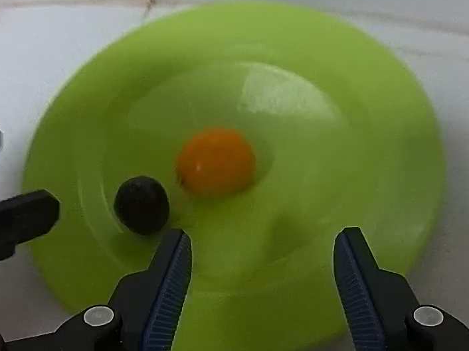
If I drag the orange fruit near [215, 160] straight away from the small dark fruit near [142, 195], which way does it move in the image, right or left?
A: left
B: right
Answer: B
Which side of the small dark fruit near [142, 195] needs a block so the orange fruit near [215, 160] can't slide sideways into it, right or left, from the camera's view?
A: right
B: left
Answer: A
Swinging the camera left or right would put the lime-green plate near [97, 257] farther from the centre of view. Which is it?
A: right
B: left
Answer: A
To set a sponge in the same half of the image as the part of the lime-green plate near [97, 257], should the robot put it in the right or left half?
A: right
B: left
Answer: B
